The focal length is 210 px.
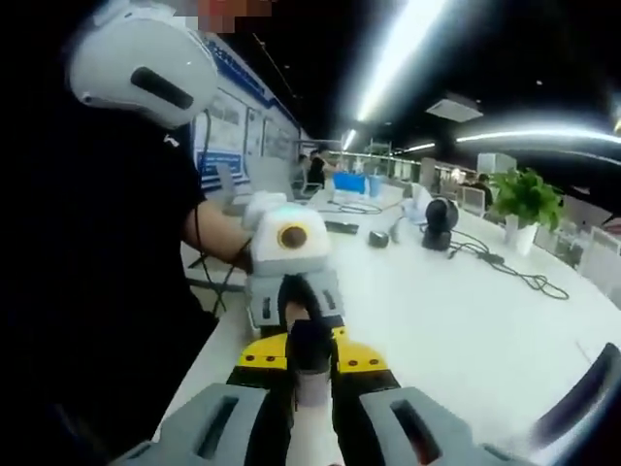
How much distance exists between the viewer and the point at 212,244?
30.3 centimetres

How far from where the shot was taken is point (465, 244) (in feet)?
1.67

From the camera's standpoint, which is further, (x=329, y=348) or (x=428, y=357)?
(x=428, y=357)

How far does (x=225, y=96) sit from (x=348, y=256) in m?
2.35

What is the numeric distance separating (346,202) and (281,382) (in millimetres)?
1014

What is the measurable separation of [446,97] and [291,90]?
9.429 feet

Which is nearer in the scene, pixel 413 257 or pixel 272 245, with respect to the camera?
pixel 272 245

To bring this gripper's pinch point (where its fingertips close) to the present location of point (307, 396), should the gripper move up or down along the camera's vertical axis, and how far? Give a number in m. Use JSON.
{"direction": "down", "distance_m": 0.056}

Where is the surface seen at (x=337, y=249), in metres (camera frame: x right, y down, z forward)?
(0.036, 0.023, 0.456)

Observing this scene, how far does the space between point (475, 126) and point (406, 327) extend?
494.4 centimetres

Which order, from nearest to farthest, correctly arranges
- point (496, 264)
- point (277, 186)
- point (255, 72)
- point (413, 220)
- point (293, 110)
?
point (496, 264) < point (413, 220) < point (277, 186) < point (255, 72) < point (293, 110)

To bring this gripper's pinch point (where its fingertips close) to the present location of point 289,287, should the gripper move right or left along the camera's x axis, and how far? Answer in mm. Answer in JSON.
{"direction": "left", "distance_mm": 42}

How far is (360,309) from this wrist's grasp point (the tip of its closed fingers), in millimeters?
144

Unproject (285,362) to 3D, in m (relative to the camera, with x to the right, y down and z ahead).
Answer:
(-0.015, 0.053, 0.076)

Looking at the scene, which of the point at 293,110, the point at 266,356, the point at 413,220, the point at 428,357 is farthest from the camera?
the point at 293,110

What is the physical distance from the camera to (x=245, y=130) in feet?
7.80

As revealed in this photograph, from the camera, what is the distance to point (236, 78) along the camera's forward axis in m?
1.75

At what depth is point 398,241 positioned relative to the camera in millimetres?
519

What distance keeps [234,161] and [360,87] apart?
2580 millimetres

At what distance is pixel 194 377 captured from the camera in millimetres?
131

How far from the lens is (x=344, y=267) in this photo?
1.227ft

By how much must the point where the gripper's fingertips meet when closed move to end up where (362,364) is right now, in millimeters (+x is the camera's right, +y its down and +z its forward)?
(7, -1, -51)

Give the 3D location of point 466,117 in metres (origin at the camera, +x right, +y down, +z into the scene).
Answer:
(2.749, -2.306, 2.645)

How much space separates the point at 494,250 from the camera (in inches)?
19.50

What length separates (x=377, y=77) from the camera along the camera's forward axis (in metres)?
2.38

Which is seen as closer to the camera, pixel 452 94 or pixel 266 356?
pixel 266 356

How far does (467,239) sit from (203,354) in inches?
30.63
